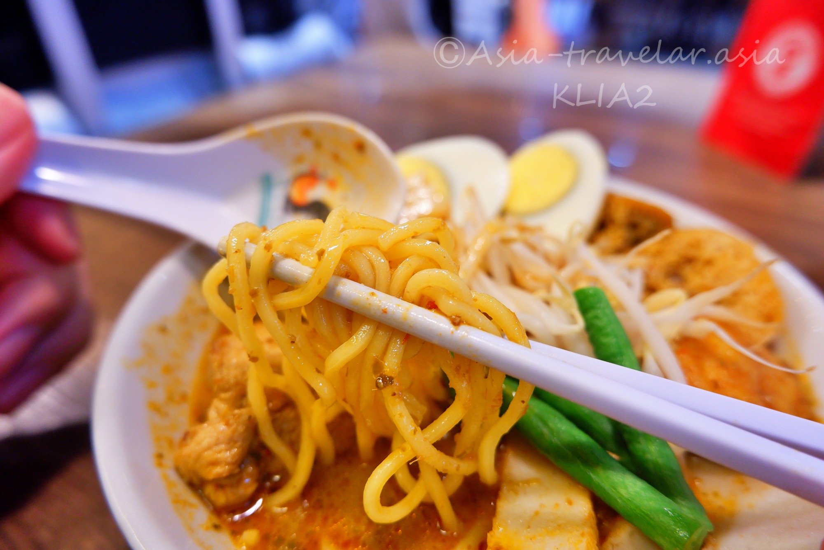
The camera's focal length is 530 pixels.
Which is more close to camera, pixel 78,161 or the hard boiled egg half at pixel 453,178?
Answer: pixel 78,161
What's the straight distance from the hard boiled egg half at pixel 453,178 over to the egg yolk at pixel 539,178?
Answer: roughly 3.1 cm
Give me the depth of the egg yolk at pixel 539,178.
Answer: roughly 19.2 cm
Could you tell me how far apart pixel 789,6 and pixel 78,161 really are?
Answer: roughly 24.9 cm
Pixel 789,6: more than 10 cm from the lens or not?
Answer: yes
